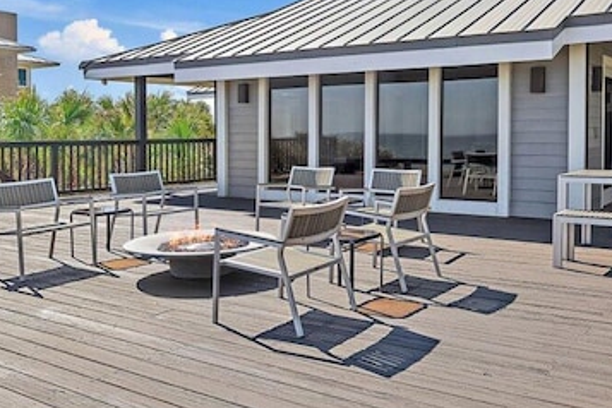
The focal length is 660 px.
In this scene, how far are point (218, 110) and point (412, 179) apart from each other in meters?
5.12

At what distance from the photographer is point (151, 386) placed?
3.07 m

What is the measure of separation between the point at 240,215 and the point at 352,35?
2.75 meters

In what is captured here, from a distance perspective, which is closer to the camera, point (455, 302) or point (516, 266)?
point (455, 302)

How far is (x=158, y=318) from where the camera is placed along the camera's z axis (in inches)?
165

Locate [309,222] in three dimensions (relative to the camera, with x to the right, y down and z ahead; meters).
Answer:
(0.03, 0.10, 3.87)

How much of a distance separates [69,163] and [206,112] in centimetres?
917

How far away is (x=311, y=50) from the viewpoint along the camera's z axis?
8.36m

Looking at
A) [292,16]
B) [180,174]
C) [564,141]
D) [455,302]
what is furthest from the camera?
[180,174]

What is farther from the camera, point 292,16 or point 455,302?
point 292,16

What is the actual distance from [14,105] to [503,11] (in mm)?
9862

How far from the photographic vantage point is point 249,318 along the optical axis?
410cm

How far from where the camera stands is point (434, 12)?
8404mm

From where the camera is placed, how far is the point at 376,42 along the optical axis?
781 centimetres

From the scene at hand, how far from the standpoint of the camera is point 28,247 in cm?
675

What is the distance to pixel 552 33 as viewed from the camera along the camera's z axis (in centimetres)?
639

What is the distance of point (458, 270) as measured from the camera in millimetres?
5189

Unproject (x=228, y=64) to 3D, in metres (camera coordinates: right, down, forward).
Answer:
(-1.06, -1.96, 9.32)

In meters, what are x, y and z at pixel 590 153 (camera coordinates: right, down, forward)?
(3.46, -0.61, 7.65)

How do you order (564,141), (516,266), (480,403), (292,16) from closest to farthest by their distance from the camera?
(480,403)
(516,266)
(564,141)
(292,16)

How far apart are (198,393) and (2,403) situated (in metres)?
0.80

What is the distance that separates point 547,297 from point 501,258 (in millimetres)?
1317

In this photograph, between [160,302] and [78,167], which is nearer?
[160,302]
